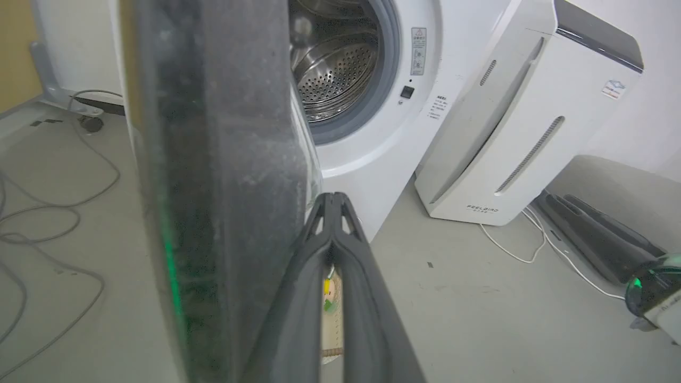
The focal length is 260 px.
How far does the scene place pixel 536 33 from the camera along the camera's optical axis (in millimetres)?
643

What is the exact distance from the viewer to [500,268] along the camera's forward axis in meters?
0.916

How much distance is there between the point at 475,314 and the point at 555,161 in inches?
22.49

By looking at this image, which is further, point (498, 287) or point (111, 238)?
point (498, 287)

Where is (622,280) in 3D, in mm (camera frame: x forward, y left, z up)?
(963, -1137, -384)

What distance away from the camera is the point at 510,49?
725 mm

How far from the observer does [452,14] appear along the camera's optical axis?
423 millimetres

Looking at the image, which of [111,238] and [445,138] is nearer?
[111,238]

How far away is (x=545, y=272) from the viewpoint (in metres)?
0.961

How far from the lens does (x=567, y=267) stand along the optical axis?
1.020 meters

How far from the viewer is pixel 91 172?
2.456 feet

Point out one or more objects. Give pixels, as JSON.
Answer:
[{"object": "green light", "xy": [637, 280]}]

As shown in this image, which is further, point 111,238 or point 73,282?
point 111,238

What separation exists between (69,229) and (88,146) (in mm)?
363

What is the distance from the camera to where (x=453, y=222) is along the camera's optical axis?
3.441 feet

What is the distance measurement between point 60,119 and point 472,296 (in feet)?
4.993

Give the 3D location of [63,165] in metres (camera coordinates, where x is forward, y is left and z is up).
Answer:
(0.740, 0.815, 0.056)

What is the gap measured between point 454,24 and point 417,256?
66.5 cm
